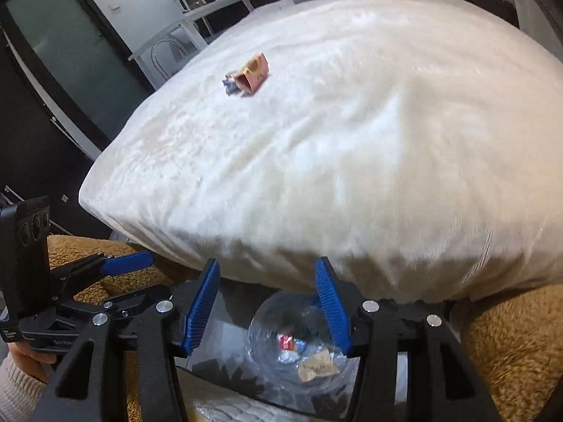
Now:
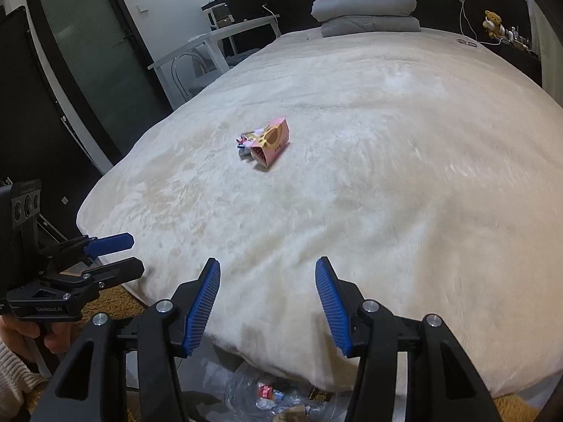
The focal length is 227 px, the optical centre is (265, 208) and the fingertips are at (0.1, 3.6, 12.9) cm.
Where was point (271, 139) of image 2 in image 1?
[252, 67]
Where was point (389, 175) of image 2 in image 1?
[358, 71]
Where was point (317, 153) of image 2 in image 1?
[295, 72]
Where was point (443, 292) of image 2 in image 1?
[431, 145]
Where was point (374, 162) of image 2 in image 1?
[344, 65]
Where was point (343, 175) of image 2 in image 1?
[318, 79]
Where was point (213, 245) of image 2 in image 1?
[211, 157]
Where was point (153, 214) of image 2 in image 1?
[153, 157]
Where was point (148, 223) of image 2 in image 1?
[148, 165]
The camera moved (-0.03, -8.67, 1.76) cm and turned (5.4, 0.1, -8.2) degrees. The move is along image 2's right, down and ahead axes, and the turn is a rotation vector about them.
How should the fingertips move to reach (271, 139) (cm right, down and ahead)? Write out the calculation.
Match in image 1: (252, 67)
Lens distortion: too large to triangulate
Depth ≈ 27.9 cm
Right of the camera ≈ 0.7 cm
Down from the camera ≈ -8.7 cm
Offset = (right, down, depth) - fingertips = (0.7, -8.7, 27.9) - (0.1, 3.6, 12.9) = (0.6, -12.3, 15.0) cm
Between the fingers? no
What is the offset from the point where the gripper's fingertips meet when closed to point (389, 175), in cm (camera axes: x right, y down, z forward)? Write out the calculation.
Match in image 1: (358, 71)
Lens distortion: too large to triangulate
Depth ≈ 21.0 cm
Right of the camera ≈ 13.0 cm
Down from the camera ≈ -3.4 cm
Offset = (right, down, depth) - fingertips = (13.0, -3.4, 21.0) - (0.1, 3.6, 12.9) = (12.9, -7.0, 8.1) cm
Between the fingers? no
